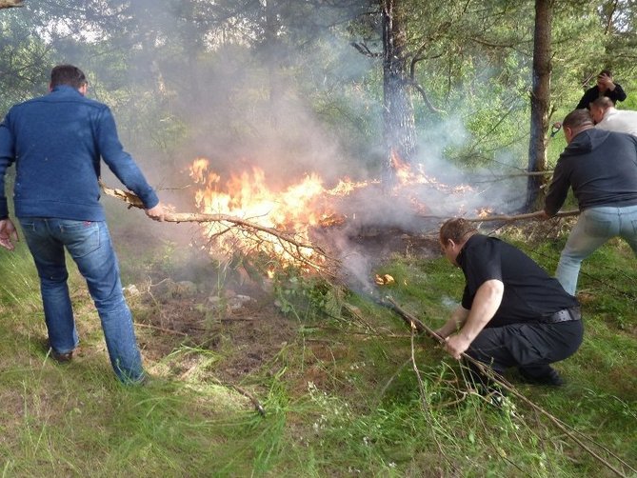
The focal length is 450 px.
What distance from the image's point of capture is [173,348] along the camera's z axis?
3.83m

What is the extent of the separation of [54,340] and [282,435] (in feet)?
6.29

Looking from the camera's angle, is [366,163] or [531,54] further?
[366,163]

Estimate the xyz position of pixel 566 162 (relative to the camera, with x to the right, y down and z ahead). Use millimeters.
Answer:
(2244, -695, 4041)

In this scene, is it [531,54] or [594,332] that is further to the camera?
[531,54]

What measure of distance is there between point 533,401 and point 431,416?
103 cm

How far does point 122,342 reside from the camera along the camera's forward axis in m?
3.12

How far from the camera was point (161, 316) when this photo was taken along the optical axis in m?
4.31

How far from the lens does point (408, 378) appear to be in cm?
337

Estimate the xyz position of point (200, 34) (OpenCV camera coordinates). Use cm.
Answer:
(-284, -492, 1072)

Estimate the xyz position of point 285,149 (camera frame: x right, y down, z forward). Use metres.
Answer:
(-0.81, -2.20, 10.91)

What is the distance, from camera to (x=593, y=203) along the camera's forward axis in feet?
12.8

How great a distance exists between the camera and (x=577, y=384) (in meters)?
3.46

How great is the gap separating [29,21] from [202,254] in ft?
25.9

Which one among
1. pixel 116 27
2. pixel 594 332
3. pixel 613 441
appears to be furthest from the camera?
pixel 116 27

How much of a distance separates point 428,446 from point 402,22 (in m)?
6.89

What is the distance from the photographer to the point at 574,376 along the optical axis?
3619 mm

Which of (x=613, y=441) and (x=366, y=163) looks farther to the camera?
(x=366, y=163)

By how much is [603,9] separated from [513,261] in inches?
298

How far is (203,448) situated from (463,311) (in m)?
2.07

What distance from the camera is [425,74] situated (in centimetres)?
1081

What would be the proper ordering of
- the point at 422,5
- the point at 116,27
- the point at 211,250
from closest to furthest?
the point at 211,250
the point at 422,5
the point at 116,27

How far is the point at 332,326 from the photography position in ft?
13.9
